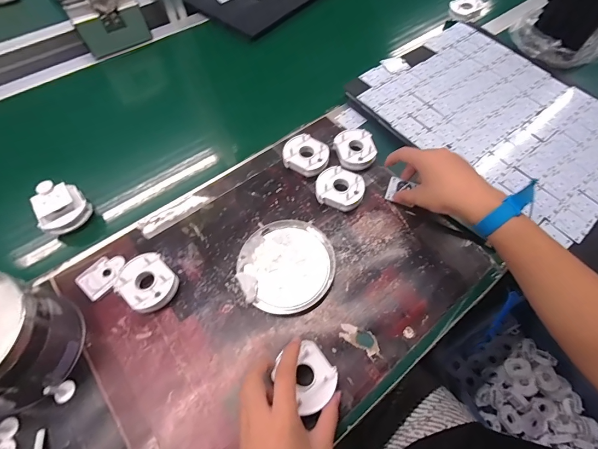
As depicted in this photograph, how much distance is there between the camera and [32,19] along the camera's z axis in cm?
85.1

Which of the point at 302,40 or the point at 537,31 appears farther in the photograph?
the point at 302,40

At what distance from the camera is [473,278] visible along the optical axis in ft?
1.482

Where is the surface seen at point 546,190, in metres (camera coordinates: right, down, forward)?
(0.371, -0.050, 0.478)

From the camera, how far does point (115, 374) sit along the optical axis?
0.424 metres

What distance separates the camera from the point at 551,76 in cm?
59.1

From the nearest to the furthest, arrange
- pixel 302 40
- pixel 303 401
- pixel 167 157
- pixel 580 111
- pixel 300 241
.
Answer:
1. pixel 303 401
2. pixel 300 241
3. pixel 580 111
4. pixel 302 40
5. pixel 167 157

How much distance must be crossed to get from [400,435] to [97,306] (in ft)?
1.563

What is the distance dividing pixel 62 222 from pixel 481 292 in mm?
585

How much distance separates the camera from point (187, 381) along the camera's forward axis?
1.369 feet

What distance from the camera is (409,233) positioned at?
19.14 inches

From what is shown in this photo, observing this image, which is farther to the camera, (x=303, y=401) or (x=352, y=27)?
(x=352, y=27)

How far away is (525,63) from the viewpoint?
1.992 ft

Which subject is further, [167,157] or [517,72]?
[167,157]

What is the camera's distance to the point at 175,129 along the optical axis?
1.016 m

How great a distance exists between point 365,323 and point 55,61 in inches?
36.53

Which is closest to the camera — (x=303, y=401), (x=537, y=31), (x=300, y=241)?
(x=303, y=401)

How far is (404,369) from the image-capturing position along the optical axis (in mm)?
408

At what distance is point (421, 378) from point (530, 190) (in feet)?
1.196

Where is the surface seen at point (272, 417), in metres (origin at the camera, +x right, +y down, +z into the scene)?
(-0.023, 0.176, 0.326)

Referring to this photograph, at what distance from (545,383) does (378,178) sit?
90.0 cm

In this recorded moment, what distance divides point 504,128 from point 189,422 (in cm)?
61.5

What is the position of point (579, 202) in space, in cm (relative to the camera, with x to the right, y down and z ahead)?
(41.2, -3.2, 46.6)
